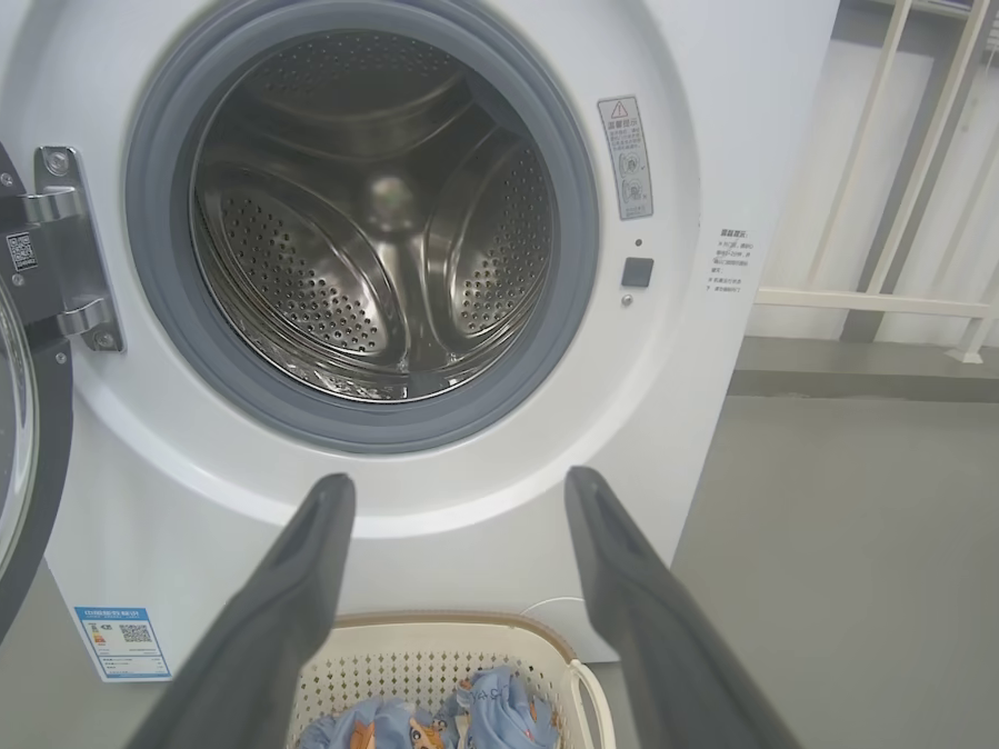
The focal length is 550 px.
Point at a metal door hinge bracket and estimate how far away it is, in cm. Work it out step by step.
Location: (47, 212)
Edge pixels: (13, 266), (99, 245)
Size in pixels = sqrt((99 - 13)**2 + (266 - 245)**2) = 89 px
True size ~ 5.5 cm
Depth = focal length * true size / size in pixels = 550 * 5.5 / 89 = 34.0 cm
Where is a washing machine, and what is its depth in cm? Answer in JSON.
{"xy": [210, 251], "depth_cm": 43.6}
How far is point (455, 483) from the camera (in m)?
0.48
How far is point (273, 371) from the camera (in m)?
0.45
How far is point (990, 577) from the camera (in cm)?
75.0
